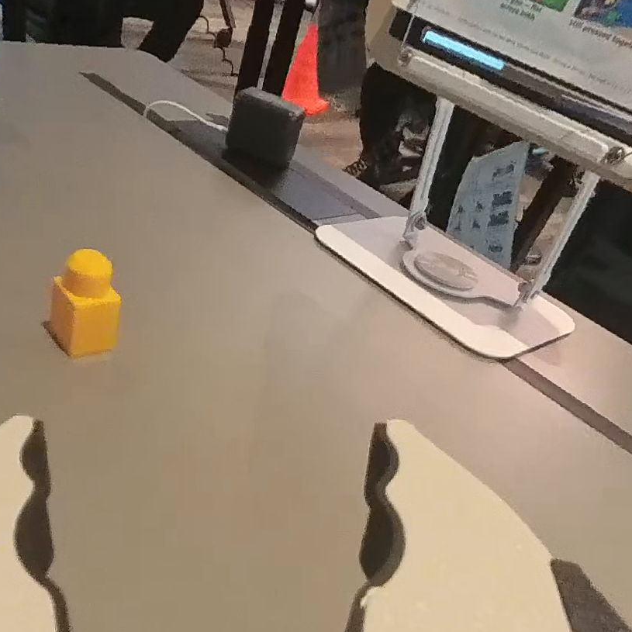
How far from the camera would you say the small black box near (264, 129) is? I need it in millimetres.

768

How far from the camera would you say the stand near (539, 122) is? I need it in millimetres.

526

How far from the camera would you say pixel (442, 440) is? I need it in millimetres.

430

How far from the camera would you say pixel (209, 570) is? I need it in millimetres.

276

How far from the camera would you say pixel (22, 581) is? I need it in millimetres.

72

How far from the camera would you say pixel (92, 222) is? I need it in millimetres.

539

